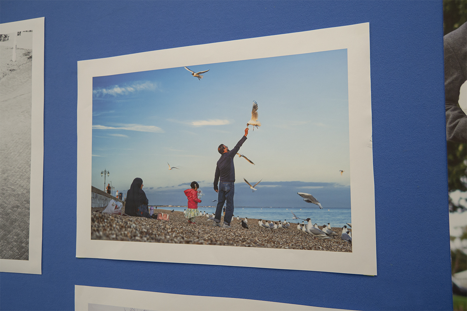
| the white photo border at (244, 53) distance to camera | 28 inches. |
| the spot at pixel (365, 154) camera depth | 26 inches. |
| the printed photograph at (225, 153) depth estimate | 28 inches. |
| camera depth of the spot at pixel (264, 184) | 27 inches. |
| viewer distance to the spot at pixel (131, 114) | 30 inches. |
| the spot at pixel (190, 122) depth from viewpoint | 29 inches. |
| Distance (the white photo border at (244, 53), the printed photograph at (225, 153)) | 8 inches. |
